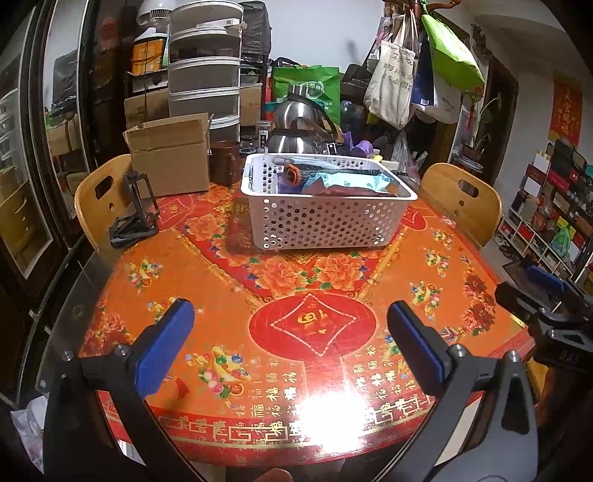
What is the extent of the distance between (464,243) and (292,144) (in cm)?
53.1

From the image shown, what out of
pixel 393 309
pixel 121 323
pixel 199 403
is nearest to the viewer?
pixel 393 309

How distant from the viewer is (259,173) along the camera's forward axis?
19.51 inches

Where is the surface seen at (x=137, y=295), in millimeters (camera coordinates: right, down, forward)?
(-248, 100, 299)

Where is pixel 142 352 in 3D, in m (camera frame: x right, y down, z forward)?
(-0.055, 0.044, 0.062)

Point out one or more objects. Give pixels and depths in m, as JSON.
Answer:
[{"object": "table", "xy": [229, 297], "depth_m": 0.324}]

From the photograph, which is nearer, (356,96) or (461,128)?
(356,96)

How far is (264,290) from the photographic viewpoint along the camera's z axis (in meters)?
0.34

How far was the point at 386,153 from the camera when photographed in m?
0.82

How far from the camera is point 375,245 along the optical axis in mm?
422

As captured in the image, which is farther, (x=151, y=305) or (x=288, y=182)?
(x=288, y=182)

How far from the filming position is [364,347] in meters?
0.27

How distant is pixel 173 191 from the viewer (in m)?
0.55

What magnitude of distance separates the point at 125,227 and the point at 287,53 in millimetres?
1424

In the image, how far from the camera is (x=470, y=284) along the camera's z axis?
356mm

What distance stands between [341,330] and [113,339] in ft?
1.09

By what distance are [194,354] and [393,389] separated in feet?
0.84

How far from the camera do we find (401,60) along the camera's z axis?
2.226 ft
